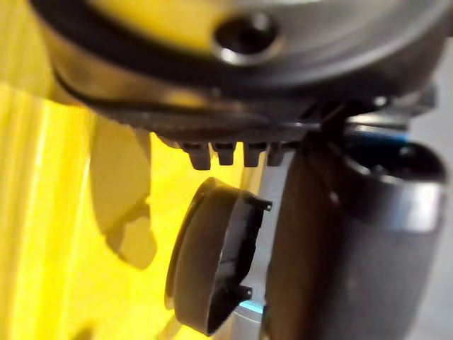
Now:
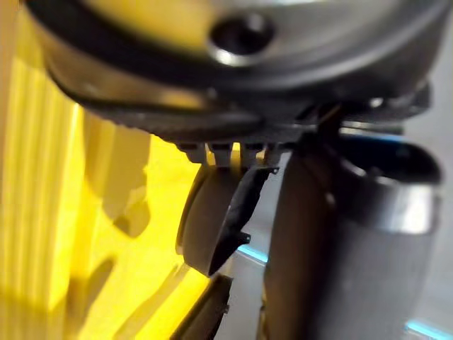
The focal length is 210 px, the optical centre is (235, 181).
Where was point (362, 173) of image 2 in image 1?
on the gripper
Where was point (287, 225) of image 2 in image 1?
on the gripper
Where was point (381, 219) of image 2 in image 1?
moved
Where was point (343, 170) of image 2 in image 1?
on the gripper
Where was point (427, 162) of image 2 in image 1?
on the gripper
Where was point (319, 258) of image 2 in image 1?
on the gripper
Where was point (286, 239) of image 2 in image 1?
on the gripper
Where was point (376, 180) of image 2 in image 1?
on the gripper
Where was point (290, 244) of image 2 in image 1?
on the gripper
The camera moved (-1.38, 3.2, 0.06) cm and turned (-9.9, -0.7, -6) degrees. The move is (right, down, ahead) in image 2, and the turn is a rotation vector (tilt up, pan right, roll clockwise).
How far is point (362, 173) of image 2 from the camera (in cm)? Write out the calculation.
In image 1: it moves with the camera, so can't triangulate
Estimated depth ≈ 4.2 cm
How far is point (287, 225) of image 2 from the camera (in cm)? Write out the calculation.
In image 1: it moves with the camera, so can't triangulate
Estimated depth ≈ 6.2 cm
